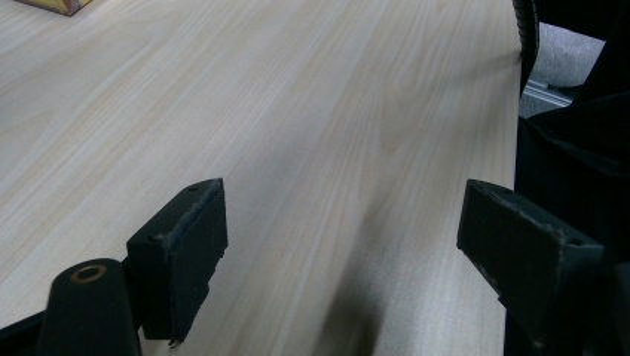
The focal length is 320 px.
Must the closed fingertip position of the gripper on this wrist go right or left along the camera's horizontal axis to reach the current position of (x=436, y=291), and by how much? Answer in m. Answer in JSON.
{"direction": "right", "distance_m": 0.042}

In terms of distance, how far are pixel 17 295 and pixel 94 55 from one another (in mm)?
136

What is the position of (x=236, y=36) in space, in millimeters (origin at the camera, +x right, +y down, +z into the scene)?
(-51, -93, 211)

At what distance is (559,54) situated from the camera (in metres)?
1.229

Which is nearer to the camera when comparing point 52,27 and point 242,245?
point 242,245

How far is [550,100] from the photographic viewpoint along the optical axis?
1092 mm

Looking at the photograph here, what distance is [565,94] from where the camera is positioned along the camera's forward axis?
3.663 feet

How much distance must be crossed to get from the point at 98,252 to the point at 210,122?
8.0 cm

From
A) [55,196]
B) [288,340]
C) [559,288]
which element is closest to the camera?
[559,288]

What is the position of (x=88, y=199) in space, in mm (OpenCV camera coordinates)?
(-101, 10, 143)

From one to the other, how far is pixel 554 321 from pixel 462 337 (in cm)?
7.4

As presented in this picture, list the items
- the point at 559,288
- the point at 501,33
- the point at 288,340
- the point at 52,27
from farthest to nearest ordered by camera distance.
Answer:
the point at 501,33 > the point at 52,27 > the point at 288,340 > the point at 559,288

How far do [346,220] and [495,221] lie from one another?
0.251 ft

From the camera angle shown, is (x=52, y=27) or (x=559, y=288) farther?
(x=52, y=27)

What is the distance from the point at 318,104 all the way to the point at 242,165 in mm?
59

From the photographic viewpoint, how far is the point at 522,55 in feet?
0.764

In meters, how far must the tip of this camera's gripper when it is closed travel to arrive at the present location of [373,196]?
0.049

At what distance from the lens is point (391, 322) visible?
129 millimetres

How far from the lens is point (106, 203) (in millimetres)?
143

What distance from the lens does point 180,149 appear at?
0.530 feet

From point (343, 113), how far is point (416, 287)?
0.328 feet

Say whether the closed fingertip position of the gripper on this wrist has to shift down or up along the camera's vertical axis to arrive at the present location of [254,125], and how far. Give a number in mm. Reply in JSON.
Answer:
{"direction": "up", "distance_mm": 36}

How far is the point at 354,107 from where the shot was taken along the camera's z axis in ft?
0.617

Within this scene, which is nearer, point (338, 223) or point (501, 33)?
point (338, 223)

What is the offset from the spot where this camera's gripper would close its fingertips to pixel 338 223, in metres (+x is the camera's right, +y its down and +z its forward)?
(0.001, 0.013, 0.036)

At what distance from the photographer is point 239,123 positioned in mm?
174

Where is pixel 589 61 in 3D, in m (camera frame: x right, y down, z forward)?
(1.047, -0.447, 1.224)
